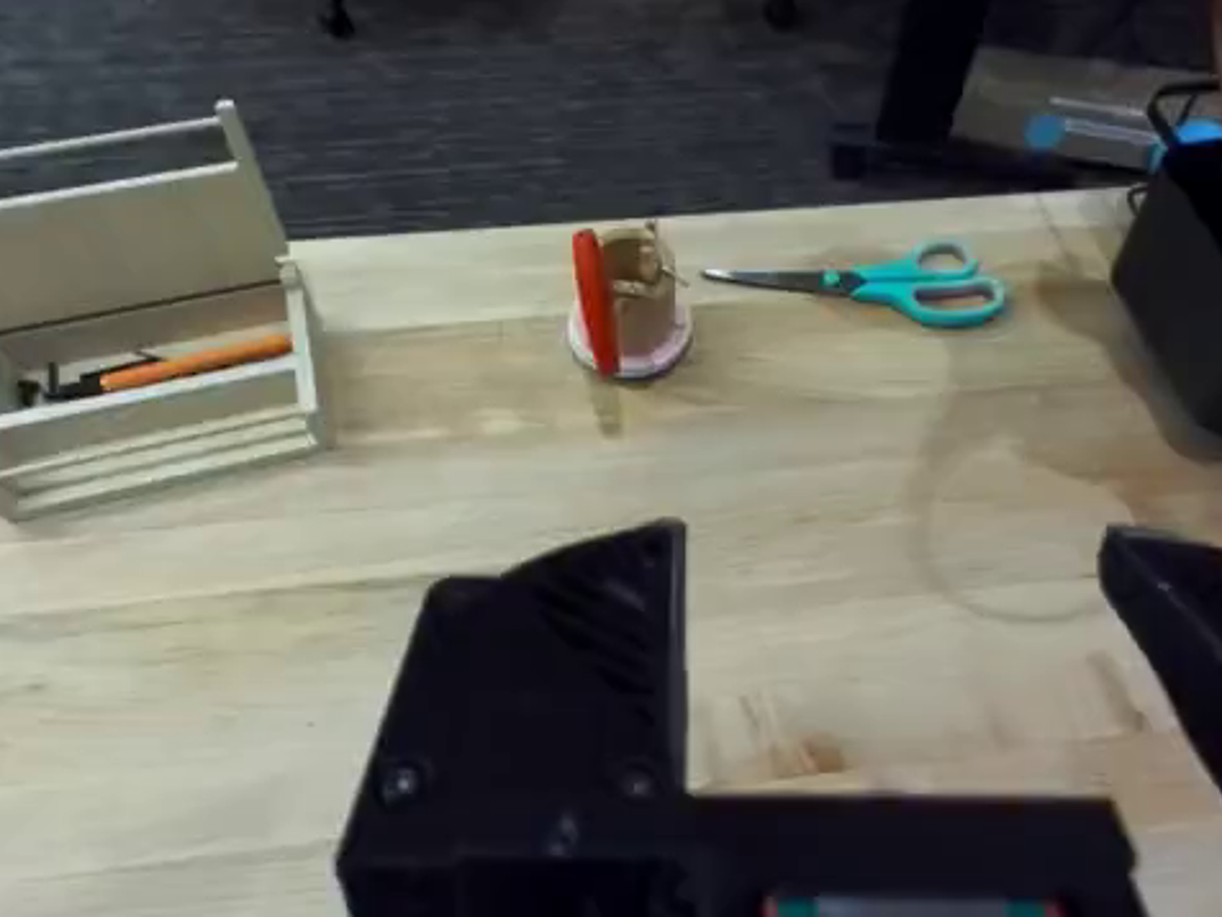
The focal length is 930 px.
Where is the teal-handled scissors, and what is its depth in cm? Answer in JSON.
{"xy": [904, 286], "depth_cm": 64.3}
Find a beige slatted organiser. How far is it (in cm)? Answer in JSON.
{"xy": [116, 265], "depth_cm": 54.6}
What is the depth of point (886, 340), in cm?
63.0
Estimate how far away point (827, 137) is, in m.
2.06
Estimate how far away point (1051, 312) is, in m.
0.65
